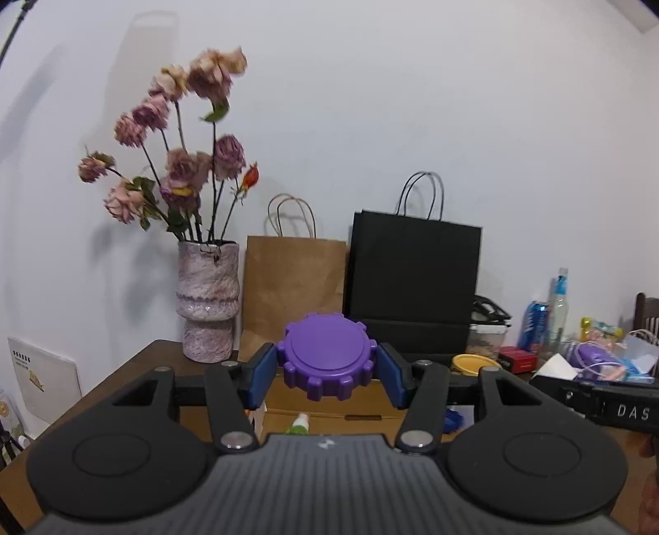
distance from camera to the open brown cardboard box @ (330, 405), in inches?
17 inches
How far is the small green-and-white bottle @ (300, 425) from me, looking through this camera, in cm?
37 centimetres
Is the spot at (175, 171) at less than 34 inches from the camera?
yep
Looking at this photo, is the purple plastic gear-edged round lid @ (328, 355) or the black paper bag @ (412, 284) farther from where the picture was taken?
the black paper bag
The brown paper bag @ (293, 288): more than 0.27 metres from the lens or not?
yep
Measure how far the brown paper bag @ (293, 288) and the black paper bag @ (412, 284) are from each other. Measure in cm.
23 centimetres
